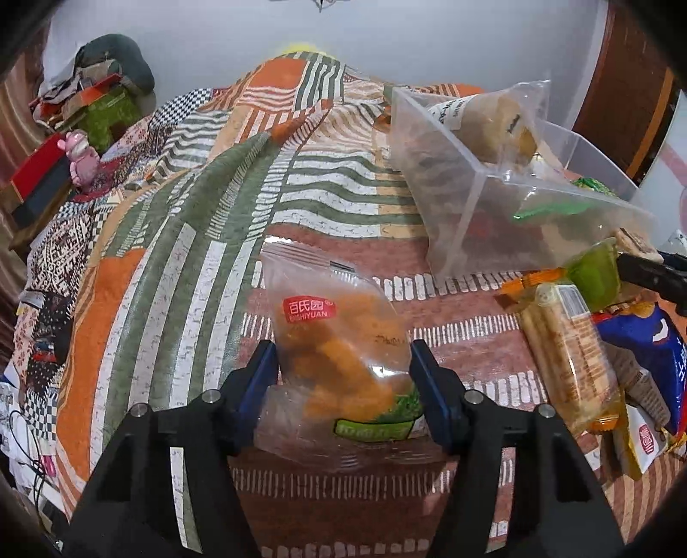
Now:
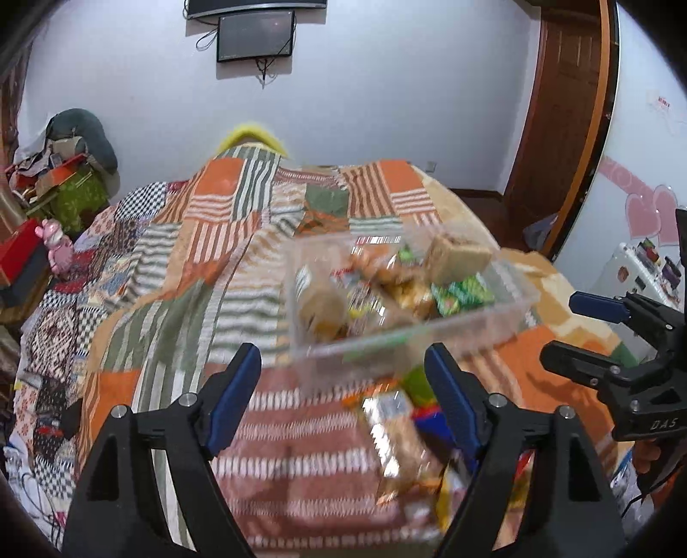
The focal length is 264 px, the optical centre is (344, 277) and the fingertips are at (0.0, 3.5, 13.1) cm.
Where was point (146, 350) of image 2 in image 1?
[169, 209]
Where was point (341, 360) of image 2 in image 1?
[514, 214]
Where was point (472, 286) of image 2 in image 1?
[600, 184]
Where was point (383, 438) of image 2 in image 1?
[576, 344]
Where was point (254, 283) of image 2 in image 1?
[338, 148]
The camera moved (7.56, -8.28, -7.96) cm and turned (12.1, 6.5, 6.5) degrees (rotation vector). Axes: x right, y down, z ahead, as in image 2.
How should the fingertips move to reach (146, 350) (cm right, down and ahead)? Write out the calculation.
Same point in image 1: (169, 209)
Lens distortion: too large to triangulate
Depth ~ 21.8 cm
Right of the camera ~ -21.4 cm
Down from the camera ~ 7.8 cm
From the fingertips = (right, down, depth) - fingertips = (-21.4, 7.8, 21.8) - (0.0, 3.5, 13.1) = (-21.4, 4.3, 8.7) cm
If I closed now, would that point be between the fingertips? no
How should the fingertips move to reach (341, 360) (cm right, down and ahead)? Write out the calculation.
Same point in image 1: (514, 214)
Lens distortion: too large to triangulate
Depth ~ 19.8 cm
Right of the camera ~ -0.2 cm
Down from the camera ~ 6.4 cm
From the fingertips = (right, down, depth) - fingertips = (-0.2, 6.4, 19.8) - (0.0, 3.5, 13.1) = (-0.2, 2.9, 6.7) cm
If I closed now, would that point be between the fingertips? no
